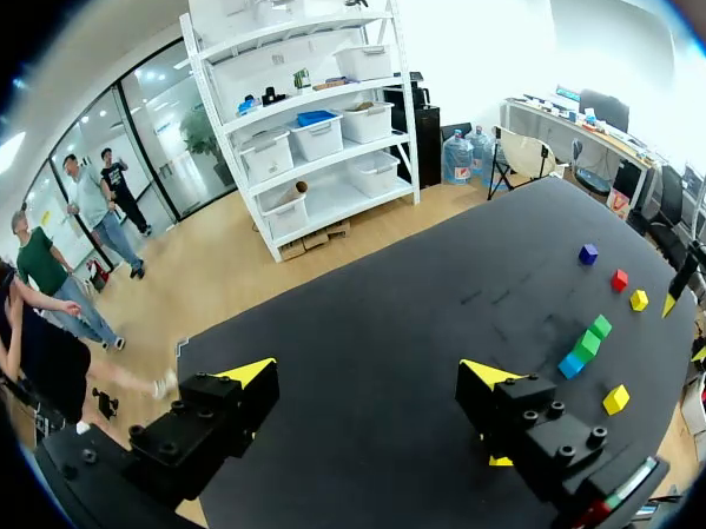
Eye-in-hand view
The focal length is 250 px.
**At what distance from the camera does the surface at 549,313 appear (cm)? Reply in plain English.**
In camera coordinates, the surface at 549,313 has a depth of 30.6 centimeters.

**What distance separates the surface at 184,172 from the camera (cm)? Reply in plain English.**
Relative to the camera, the surface at 184,172 sits at a depth of 232.8 centimeters.

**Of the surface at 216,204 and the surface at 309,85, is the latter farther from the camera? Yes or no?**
No.

